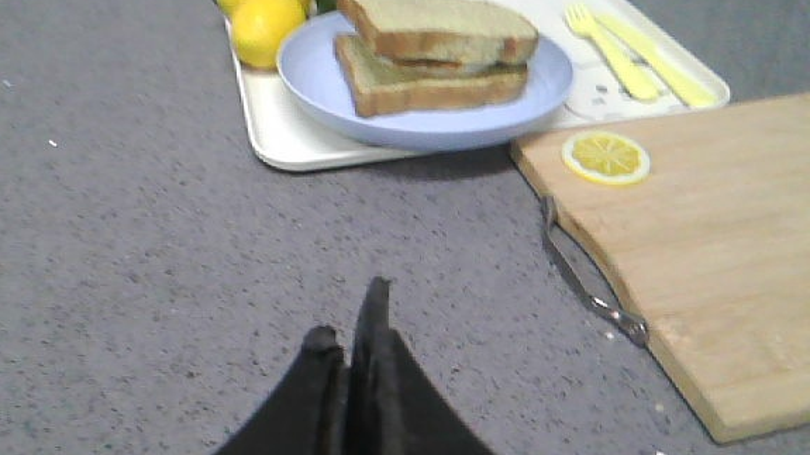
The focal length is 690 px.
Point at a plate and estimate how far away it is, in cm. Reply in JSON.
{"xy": [307, 62], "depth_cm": 56.3}
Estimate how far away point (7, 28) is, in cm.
65.0
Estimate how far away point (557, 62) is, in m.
0.537
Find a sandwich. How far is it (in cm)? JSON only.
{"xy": [423, 51], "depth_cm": 48.7}
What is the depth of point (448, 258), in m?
0.422
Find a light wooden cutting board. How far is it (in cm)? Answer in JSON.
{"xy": [699, 245], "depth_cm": 41.0}
